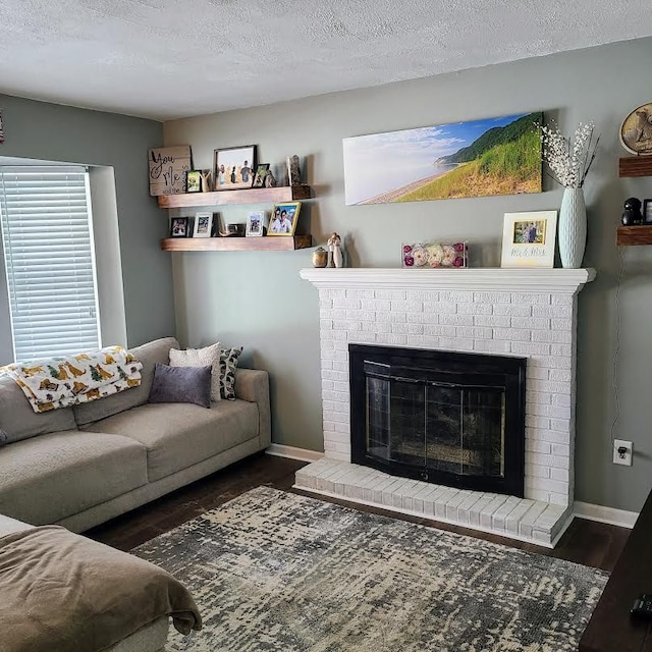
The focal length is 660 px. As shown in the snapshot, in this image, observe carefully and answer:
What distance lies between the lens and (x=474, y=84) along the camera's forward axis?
3.53 m

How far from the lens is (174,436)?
3.81 m

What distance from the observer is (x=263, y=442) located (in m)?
4.51

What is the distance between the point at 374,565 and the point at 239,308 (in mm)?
2198

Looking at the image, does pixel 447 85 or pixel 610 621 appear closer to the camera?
pixel 610 621

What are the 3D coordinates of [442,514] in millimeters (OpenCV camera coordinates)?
(623, 1009, 3520)

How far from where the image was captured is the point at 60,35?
8.91 feet

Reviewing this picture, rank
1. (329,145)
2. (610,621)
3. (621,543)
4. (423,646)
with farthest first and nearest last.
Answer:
1. (329,145)
2. (621,543)
3. (423,646)
4. (610,621)

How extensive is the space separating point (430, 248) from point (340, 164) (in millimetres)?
822

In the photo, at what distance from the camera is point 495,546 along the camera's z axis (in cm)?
319

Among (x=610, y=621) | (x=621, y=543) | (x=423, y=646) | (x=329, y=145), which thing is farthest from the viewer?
(x=329, y=145)

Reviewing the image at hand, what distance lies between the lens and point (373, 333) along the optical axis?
3.98 m

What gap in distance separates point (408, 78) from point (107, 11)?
1.81 metres

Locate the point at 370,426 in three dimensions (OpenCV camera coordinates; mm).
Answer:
(274, 621, 4078)

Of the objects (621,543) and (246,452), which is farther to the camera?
(246,452)

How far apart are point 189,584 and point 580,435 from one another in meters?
2.10

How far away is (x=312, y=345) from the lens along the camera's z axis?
14.3ft

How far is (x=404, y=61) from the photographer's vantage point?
3312 millimetres

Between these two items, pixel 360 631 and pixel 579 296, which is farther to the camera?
pixel 579 296

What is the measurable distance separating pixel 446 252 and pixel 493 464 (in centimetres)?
120

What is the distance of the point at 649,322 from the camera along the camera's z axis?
3201 millimetres

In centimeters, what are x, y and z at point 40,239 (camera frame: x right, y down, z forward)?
(-190, -57, 439)

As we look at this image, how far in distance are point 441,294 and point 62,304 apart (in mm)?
2592
